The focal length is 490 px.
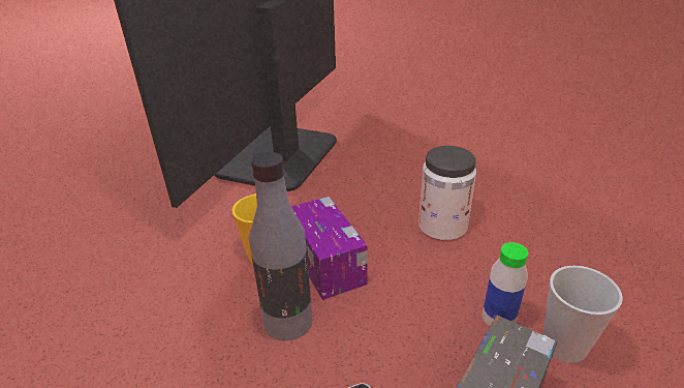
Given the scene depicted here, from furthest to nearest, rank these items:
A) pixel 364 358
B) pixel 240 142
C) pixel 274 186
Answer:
pixel 240 142, pixel 364 358, pixel 274 186

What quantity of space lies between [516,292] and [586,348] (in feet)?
0.314

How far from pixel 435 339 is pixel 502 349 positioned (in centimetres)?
10.9

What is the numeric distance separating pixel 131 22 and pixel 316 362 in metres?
0.430

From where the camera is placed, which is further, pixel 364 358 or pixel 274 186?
pixel 364 358

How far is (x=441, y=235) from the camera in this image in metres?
0.719

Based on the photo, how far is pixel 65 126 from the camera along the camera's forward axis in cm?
108.6

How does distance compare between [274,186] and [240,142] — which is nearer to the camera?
[274,186]

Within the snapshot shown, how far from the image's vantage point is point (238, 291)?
65.4 centimetres

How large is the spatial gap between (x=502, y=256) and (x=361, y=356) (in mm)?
200

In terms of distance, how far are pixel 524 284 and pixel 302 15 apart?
0.653 m

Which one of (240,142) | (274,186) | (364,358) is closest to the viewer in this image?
(274,186)

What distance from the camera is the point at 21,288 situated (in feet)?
2.208

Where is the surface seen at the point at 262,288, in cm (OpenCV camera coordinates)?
(-8.7, 10.4, 54.2)

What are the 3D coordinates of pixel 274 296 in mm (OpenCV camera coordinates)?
(-75, 113, 541)

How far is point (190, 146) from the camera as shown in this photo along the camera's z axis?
68.9cm

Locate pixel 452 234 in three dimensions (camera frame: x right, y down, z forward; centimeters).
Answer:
(16.5, 6.0, 71.7)

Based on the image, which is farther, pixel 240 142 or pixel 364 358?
pixel 240 142

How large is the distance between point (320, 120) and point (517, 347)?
2.381ft

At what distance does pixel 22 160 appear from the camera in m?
0.965

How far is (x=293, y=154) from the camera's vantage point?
0.944 meters

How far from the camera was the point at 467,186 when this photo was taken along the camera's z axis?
67.7cm

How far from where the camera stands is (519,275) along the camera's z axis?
538 mm
